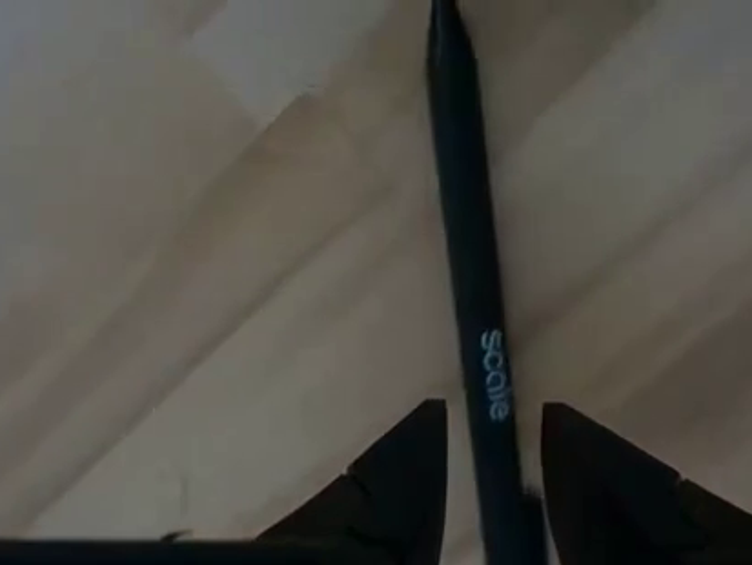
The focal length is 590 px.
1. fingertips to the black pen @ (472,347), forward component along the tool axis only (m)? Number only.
0.013
